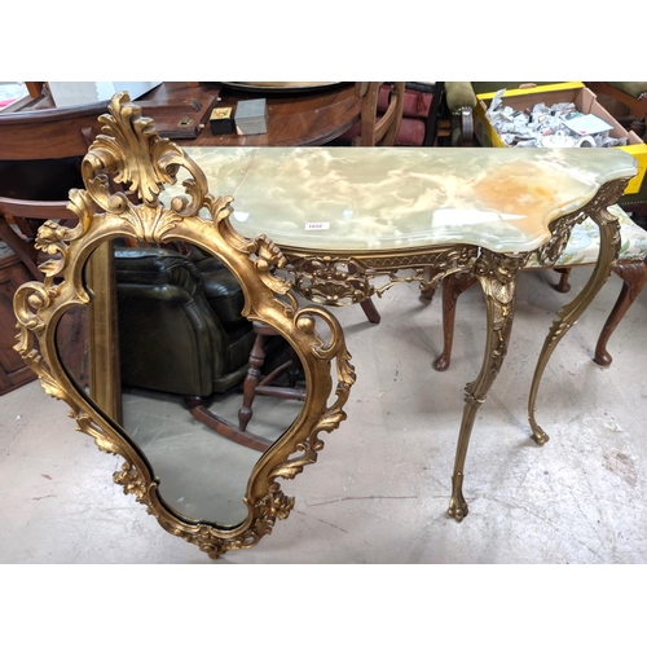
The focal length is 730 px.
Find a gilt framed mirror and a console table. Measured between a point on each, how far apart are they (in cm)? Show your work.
Gilt framed mirror: pixel (181, 342), depth ≈ 140.7 cm
Console table: pixel (425, 229), depth ≈ 123.4 cm
Gap in the image plane ≈ 48.6 cm
Depth gap = 140.7 − 123.4 = 17.3 cm
Total distance = √(gap in the image plane² + depth gap²) = √(48.6² + 17.3²) = 51.6 cm
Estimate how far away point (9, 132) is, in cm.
154.0
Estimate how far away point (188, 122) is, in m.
1.820
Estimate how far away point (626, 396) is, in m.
1.876
